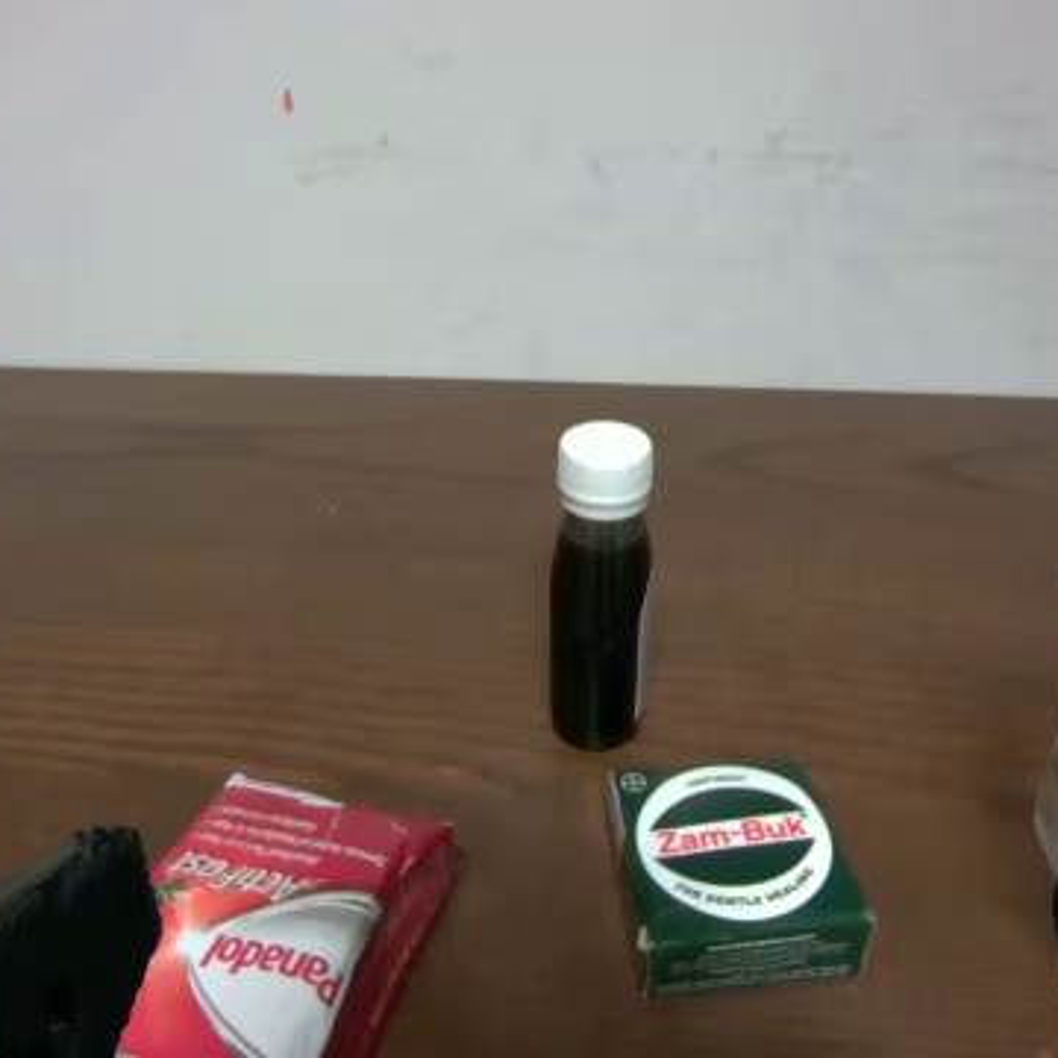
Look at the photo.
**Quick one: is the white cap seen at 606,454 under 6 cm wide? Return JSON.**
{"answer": true}

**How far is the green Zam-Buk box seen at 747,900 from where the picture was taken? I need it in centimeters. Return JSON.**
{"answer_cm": 26.0}

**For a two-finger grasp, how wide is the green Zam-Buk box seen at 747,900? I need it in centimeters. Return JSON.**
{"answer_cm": 6.2}

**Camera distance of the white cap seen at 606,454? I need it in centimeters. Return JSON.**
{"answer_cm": 29.0}

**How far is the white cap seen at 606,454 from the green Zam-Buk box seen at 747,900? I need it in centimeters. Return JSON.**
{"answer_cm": 13.3}

